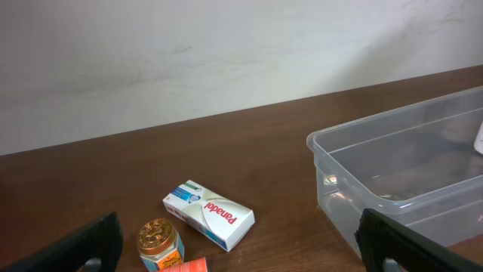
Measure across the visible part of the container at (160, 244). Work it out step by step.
Physical size ~ 4.1 cm
Opposite edges: (139, 251), (179, 237)
Size in pixels = sqrt((179 - 139)**2 + (251 - 237)**2) = 42 px
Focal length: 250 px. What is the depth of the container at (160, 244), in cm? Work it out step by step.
Distance from the camera = focal length * physical size / size in pixels = 250 * 4.1 / 42 = 24.4 cm
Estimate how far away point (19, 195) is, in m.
0.44
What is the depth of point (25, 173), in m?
0.50
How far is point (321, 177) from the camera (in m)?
0.29
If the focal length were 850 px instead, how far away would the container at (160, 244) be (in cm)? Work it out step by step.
Distance from the camera = focal length * physical size / size in pixels = 850 * 4.1 / 42 = 83.0 cm
